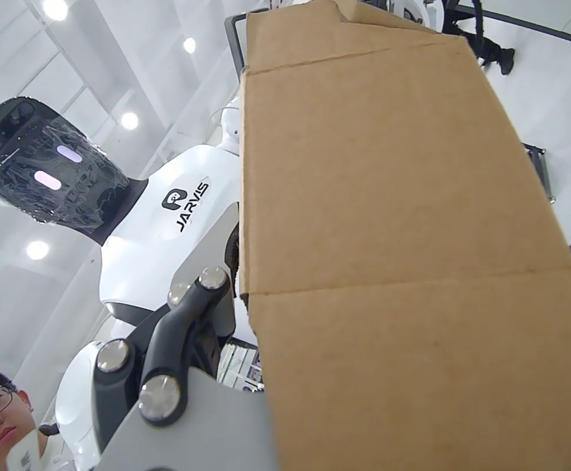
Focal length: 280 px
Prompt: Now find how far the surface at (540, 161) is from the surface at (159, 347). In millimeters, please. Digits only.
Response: 2035

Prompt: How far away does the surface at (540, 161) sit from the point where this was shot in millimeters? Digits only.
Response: 1471

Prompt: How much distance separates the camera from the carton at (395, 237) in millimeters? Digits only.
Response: 62

